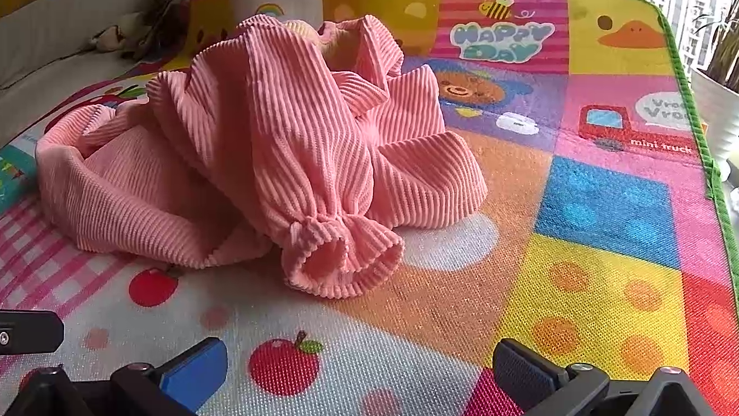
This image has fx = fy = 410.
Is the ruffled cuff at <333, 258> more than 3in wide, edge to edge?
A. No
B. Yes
A. No
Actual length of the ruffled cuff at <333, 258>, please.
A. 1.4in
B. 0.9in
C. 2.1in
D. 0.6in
C. 2.1in
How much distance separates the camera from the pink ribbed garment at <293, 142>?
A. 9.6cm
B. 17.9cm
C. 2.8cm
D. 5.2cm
B. 17.9cm
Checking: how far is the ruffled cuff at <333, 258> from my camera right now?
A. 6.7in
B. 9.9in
A. 6.7in
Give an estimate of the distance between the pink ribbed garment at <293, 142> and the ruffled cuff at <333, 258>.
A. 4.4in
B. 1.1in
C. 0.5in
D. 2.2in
D. 2.2in
